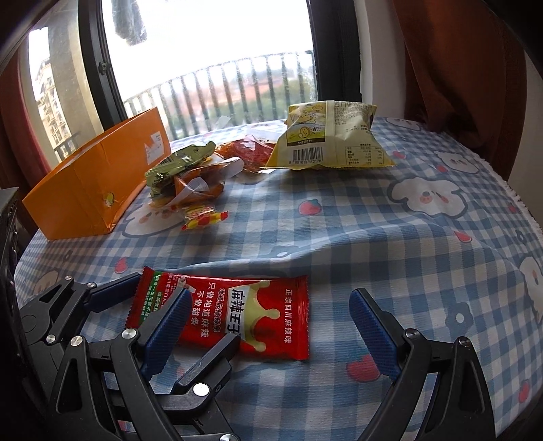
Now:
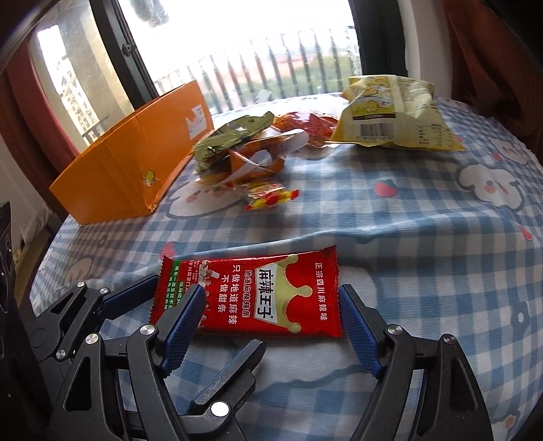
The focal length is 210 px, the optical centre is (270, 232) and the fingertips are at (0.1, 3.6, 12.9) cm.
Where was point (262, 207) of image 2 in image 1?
[195, 227]
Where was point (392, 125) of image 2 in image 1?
[322, 148]
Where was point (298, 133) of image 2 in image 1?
[234, 161]
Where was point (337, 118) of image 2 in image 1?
[276, 145]
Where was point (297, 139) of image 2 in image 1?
[233, 166]
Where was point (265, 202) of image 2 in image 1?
[198, 222]
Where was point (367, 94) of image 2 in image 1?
[301, 121]
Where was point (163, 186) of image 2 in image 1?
[121, 208]
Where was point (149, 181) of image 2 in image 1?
[109, 203]
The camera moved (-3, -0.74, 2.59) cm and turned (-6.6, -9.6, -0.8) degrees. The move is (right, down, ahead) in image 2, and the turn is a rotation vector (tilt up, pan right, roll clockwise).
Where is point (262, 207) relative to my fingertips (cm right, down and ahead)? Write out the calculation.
Match in image 1: (195, 227)
Lens distortion: too large to triangulate
Estimated depth ≈ 18.7 cm
Right of the camera = (x - centre x) · depth / focal length = (262 - 270) · 18.7 / 210 = -0.7 cm
Down from the camera = (y - centre y) · depth / focal length = (207 - 232) · 18.7 / 210 = -2.2 cm
From the fingertips = (right, down, depth) - fingertips = (-0.7, -2.2, 18.7) - (0.1, 3.6, 12.9) = (-0.8, -5.8, 5.8) cm
Between the fingers? no
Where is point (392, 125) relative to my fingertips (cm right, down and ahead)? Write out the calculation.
Match in image 1: (322, 148)
Lens distortion: too large to triangulate
Estimated depth ≈ 16.4 cm
Right of the camera ≈ 12.3 cm
Down from the camera ≈ -10.9 cm
From the fingertips = (right, down, depth) - fingertips = (12.3, -10.9, 16.4) - (0.1, 3.6, 12.9) = (12.2, -14.5, 3.5) cm
Between the fingers? no
